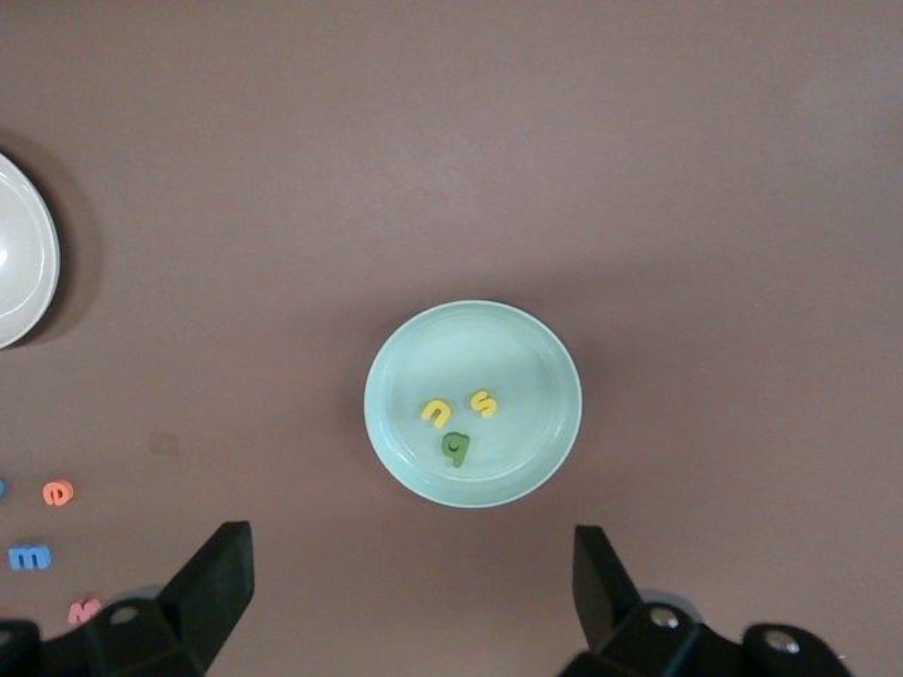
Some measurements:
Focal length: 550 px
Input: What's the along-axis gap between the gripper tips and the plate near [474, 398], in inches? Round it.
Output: 14 inches
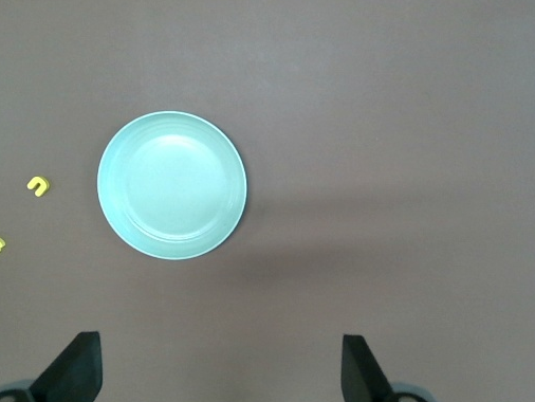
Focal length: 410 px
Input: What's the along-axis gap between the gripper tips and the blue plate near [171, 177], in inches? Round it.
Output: 16 inches
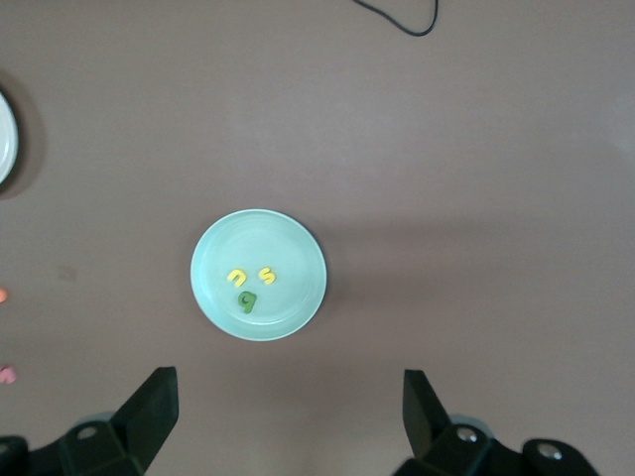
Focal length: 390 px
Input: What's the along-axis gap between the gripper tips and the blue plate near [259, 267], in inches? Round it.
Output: 16 inches
